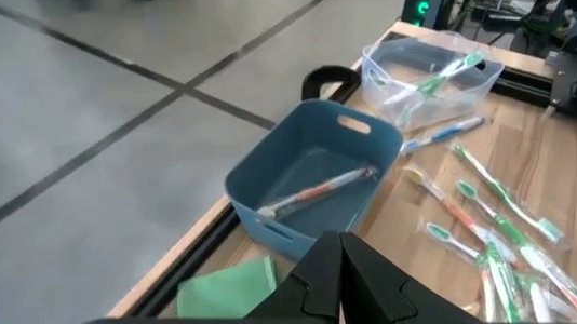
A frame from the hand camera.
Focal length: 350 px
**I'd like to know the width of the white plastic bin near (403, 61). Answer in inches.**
8.8 inches.

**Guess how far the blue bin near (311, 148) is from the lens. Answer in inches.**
19.7 inches.

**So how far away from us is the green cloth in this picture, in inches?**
13.7 inches.

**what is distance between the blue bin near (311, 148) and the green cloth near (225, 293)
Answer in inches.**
9.4 inches.

